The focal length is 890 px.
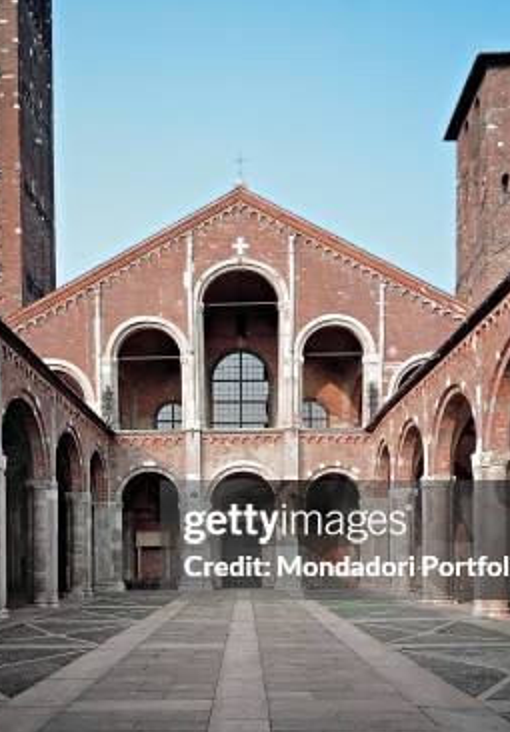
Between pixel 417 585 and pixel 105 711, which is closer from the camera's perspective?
pixel 105 711

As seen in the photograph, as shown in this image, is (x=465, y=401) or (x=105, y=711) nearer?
(x=105, y=711)

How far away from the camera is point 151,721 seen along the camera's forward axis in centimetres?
824

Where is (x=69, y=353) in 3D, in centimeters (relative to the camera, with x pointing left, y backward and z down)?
(671, -3212, -47)

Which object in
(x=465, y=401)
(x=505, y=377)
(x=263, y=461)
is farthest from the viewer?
(x=263, y=461)

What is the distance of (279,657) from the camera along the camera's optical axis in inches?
499

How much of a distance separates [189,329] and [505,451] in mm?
16183

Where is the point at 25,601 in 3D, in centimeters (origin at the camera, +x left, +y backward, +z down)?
(632, -2468, 645)

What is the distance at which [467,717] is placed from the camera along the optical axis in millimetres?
8368

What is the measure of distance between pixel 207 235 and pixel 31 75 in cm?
1499

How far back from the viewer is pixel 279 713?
8575 mm

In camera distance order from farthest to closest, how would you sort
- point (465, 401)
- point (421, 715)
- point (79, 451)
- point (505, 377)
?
point (79, 451) → point (465, 401) → point (505, 377) → point (421, 715)

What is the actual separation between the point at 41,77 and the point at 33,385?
2735cm

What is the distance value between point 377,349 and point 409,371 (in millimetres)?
1372

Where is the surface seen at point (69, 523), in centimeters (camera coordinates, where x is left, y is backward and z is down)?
(563, -2712, 474)

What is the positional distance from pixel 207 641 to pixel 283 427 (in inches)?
674

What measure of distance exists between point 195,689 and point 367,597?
1762 cm

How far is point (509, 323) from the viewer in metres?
16.6

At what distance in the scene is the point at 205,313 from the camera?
35.1 metres

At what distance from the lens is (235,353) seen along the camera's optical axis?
116ft

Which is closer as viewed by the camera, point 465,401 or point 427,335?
point 465,401

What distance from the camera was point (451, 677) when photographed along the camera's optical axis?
35.2 ft

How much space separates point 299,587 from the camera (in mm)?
30558
